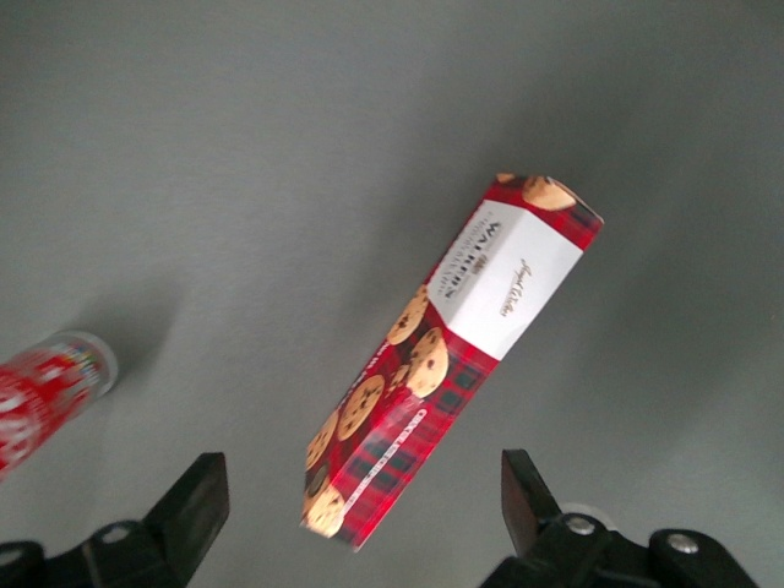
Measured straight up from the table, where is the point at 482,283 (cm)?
8.5 cm
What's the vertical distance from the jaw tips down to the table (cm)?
16.9 cm
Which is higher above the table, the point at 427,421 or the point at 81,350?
the point at 427,421
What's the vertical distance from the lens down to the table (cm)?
31.5 cm
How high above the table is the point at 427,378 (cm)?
8.7 cm
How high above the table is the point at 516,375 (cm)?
0.0 cm
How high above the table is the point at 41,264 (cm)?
0.0 cm
